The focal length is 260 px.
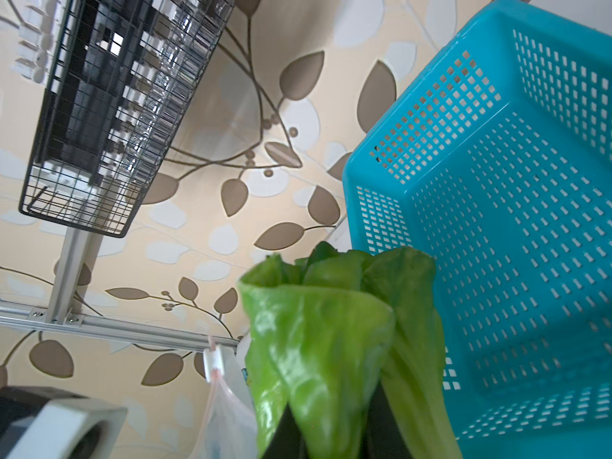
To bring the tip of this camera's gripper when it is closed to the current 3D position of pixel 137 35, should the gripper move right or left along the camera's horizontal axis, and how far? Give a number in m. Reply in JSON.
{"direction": "left", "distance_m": 0.153}

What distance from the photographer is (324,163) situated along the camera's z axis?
1.646 ft

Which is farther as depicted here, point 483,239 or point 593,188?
point 483,239

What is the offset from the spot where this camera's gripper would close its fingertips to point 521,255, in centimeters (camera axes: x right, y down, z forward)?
(21.0, -2.4, 14.5)

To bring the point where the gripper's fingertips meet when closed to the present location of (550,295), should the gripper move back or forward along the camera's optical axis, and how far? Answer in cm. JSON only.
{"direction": "forward", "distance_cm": 11.6}

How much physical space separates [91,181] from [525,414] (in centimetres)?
46.2

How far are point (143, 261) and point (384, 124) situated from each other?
572mm

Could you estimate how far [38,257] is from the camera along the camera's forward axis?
581mm

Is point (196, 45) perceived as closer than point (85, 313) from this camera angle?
Yes

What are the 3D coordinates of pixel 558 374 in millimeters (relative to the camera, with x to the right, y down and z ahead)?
(209, 112, 193)

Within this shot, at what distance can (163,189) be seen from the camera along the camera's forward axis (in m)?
0.50

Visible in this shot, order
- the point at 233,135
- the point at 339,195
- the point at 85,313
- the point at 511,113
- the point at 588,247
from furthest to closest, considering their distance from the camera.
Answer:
the point at 85,313
the point at 339,195
the point at 233,135
the point at 511,113
the point at 588,247

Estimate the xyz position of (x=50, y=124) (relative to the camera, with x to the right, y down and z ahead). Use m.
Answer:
(-0.236, -0.092, 0.265)

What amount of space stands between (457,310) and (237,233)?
1.475 ft

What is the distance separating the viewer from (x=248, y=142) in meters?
0.46

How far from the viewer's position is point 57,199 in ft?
1.02

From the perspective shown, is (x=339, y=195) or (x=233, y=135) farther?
(x=339, y=195)

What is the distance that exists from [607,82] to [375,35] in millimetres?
321

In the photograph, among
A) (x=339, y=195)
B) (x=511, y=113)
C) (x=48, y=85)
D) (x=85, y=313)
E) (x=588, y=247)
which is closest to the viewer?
(x=588, y=247)

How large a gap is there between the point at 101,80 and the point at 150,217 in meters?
0.33

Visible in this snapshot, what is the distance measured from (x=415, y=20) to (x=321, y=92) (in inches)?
6.99

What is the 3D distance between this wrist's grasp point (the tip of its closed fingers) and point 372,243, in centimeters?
24.1

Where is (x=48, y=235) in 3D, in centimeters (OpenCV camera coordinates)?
(-48.7, 1.0, 54.8)

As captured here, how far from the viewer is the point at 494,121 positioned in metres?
0.31

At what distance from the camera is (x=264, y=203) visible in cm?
54.2

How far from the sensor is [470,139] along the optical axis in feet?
1.11

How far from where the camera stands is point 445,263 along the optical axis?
31.2 centimetres
